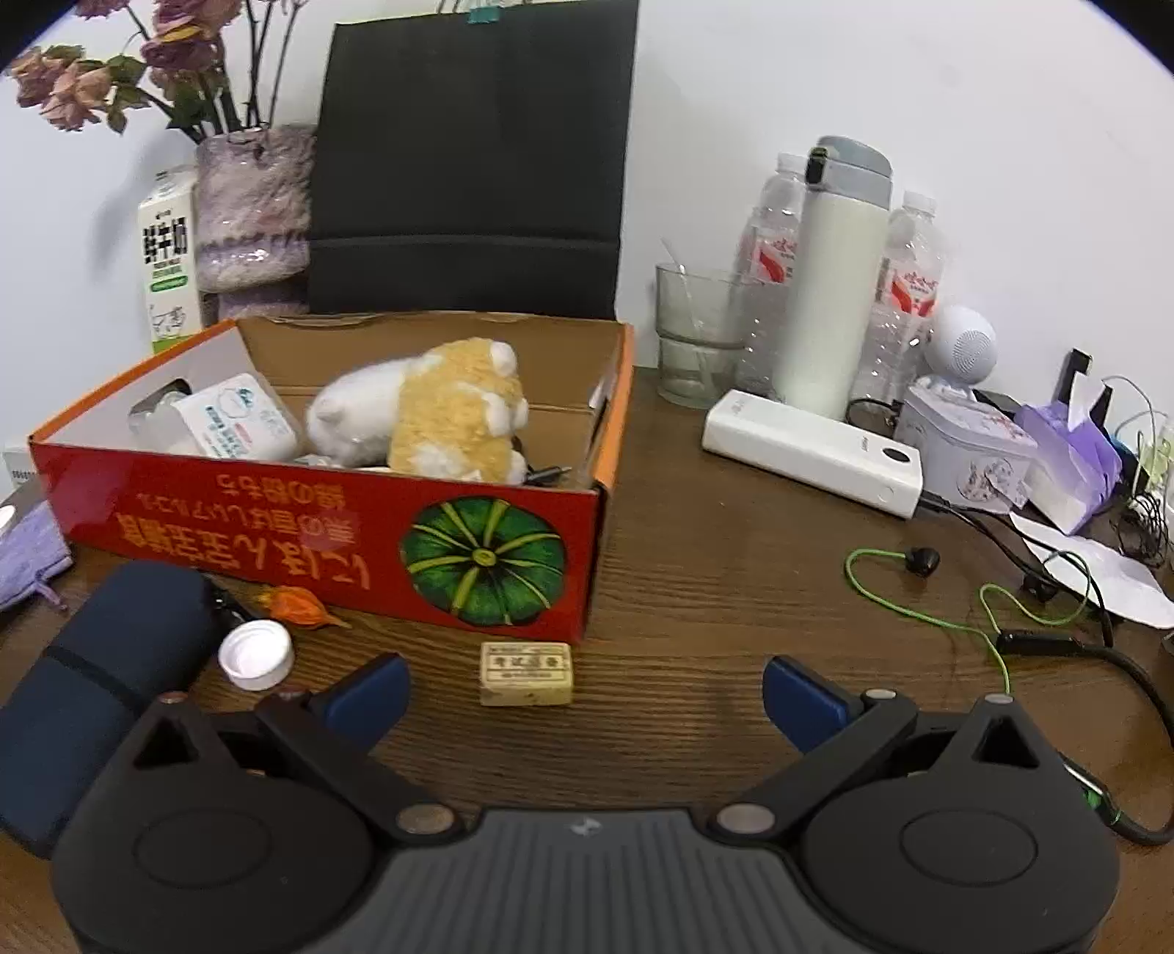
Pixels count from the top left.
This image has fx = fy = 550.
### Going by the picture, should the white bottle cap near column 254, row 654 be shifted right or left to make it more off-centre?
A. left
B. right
A.

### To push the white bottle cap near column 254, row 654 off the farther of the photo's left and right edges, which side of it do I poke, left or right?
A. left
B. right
A.

